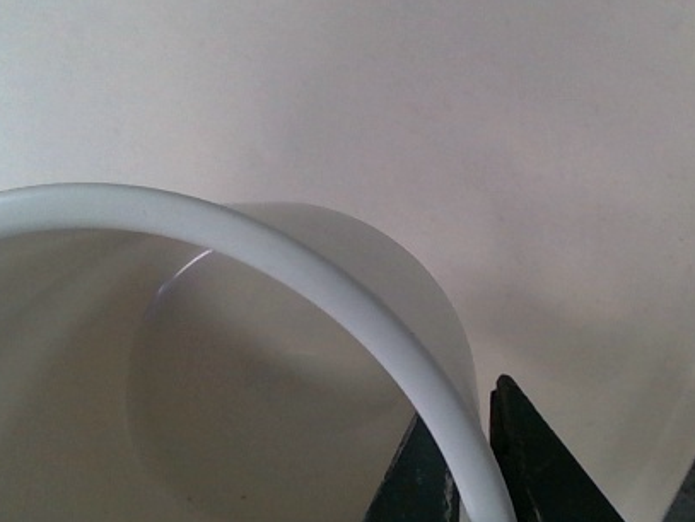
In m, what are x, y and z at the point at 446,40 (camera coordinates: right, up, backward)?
(0.030, 0.067, -0.203)

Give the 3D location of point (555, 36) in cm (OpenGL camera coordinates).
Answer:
(6.2, 6.7, -19.7)

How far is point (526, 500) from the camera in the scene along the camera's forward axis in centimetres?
7.2

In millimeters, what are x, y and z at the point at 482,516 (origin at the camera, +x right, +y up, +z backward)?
(14, -27, -72)

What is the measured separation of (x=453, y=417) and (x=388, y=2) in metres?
0.165

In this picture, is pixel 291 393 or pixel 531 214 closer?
pixel 291 393

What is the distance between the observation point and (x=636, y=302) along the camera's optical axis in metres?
0.192

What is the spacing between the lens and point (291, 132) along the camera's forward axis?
0.691 ft

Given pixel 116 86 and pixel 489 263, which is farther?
pixel 116 86

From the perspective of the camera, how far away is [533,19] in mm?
198

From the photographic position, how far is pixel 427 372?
0.231 feet

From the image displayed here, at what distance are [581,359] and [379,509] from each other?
14.0cm

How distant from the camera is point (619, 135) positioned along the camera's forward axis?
194 mm

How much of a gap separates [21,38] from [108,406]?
135 millimetres

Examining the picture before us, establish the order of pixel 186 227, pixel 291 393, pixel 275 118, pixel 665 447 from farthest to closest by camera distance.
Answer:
pixel 275 118 > pixel 665 447 > pixel 291 393 > pixel 186 227

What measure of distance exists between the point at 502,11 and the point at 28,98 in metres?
0.152

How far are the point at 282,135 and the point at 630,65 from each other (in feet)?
0.351

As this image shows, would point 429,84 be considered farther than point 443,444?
Yes

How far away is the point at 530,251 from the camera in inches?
7.78

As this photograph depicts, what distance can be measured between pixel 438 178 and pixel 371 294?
13.7 centimetres

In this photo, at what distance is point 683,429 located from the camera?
7.35 inches

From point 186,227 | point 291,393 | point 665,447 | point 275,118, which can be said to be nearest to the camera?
point 186,227

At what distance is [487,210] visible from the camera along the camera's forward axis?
20.0 centimetres
